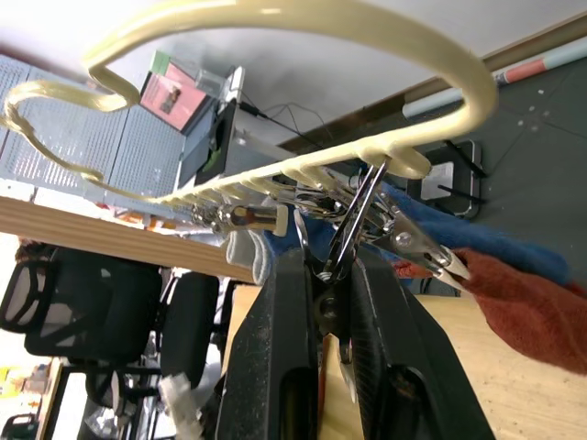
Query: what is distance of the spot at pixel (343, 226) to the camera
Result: 9.4 cm.
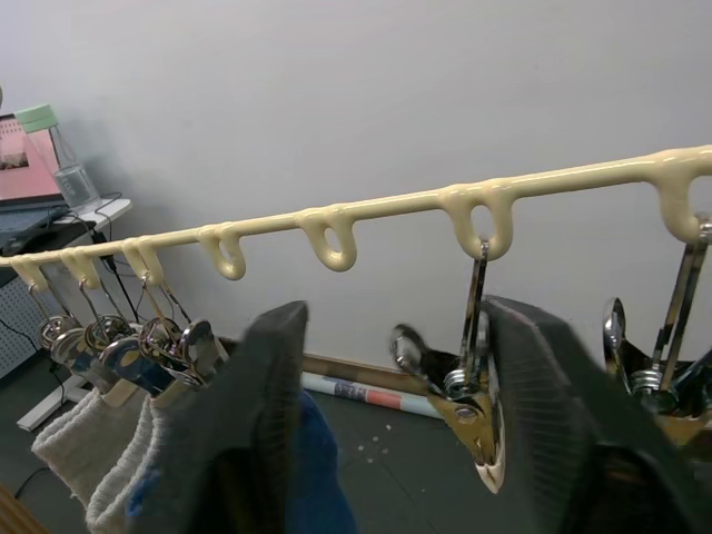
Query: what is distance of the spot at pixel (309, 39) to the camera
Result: 75.2 cm.
